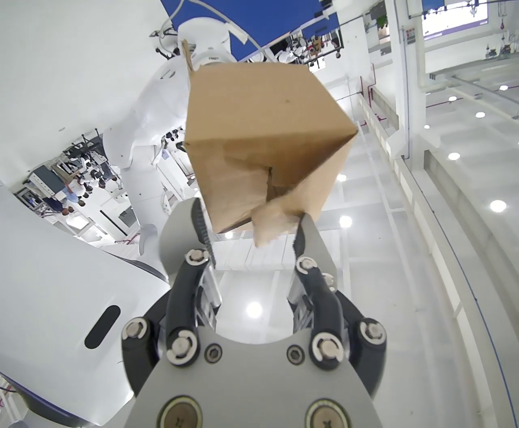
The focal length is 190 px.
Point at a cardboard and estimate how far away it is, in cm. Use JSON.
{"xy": [267, 143], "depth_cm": 9.0}
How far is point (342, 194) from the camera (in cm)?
668.7
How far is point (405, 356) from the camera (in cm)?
383.4
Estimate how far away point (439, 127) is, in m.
5.348
